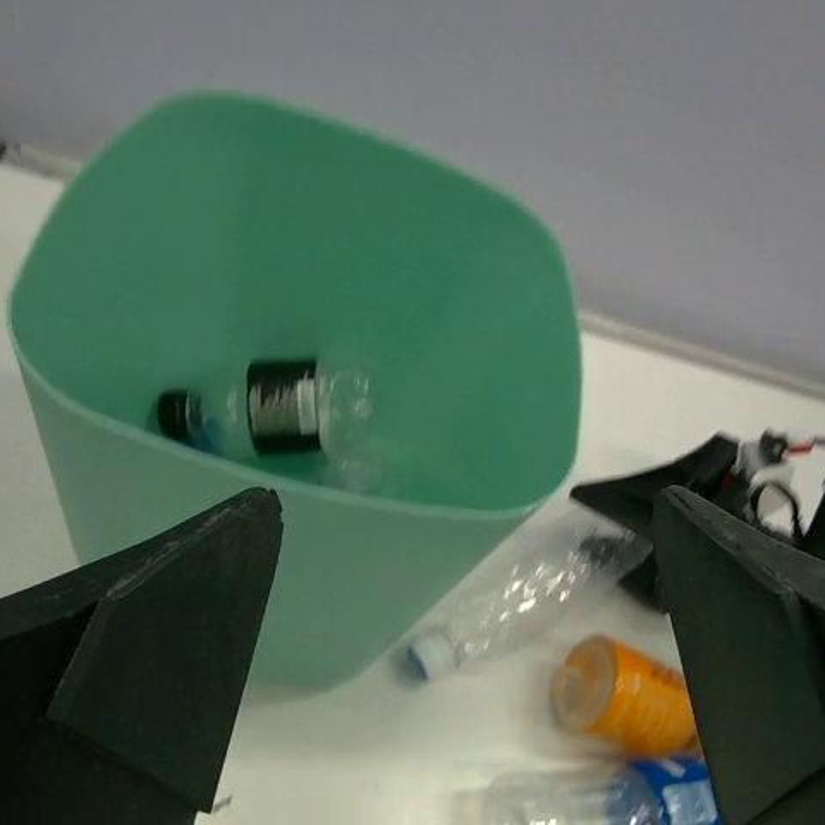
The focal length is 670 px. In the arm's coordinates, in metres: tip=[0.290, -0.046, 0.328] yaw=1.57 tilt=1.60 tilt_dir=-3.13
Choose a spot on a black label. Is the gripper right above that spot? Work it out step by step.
Black label: pixel (284, 404)
Spot straight below the gripper: (264, 799)
Error right in the image ≈ -0.042 m (measured in the arm's xy plane; from this camera angle, the point appears right of the landing spot)
Error up in the image ≈ 0.192 m
Image right, in the arm's axes = (cos(yaw), sin(yaw)) = (cos(1.57), sin(1.57)) = (0.001, 1.000)
Image up, in the arm's axes = (-sin(yaw), cos(yaw)) = (-1.000, 0.001)
Move = error right × image right + error up × image up = -0.042 × (0.001, 1.000) + 0.192 × (-1.000, 0.001) = (-0.192, -0.042) m
New position = tip + move = (0.290, -0.046) + (-0.192, -0.042) = (0.098, -0.088) m
Length of the move = √((-0.192)² + (-0.042)²) = 0.197 m
Lined up (within 0.02 m)? 0.197 ≥ 0.02, so no
